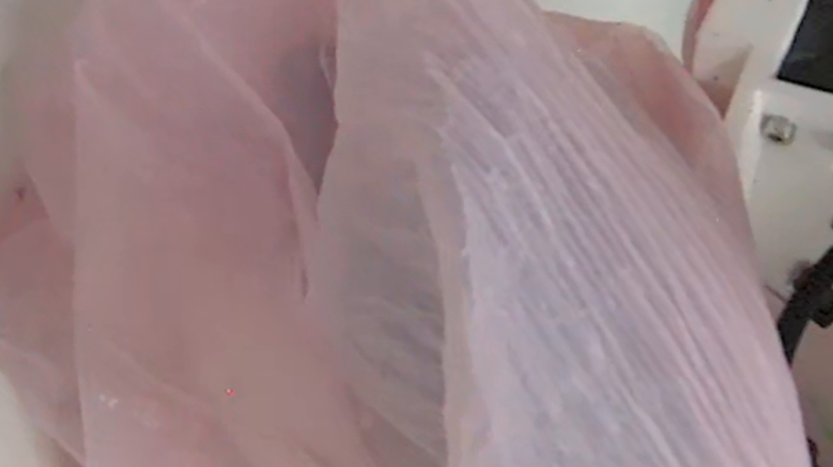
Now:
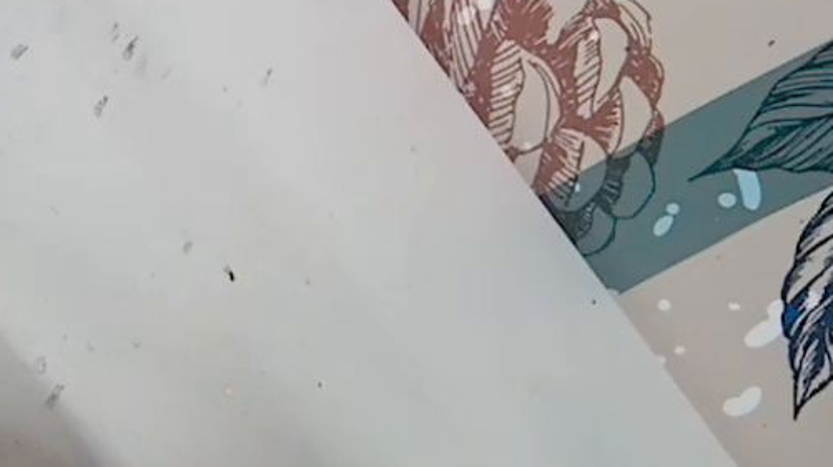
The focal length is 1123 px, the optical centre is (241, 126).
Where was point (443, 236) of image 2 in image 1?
out of view
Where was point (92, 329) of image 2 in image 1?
out of view
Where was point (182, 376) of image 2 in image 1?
out of view
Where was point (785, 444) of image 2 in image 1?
out of view
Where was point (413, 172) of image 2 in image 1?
out of view
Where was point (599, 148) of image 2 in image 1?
out of view
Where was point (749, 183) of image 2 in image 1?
out of view
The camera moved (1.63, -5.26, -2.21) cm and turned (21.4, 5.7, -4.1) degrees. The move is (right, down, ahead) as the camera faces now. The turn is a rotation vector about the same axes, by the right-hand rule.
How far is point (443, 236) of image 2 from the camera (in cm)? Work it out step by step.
In image 1: out of view, so can't triangulate
Estimated depth ≈ 60.6 cm
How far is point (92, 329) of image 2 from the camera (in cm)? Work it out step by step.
In image 1: out of view, so can't triangulate
Estimated depth ≈ 40.0 cm
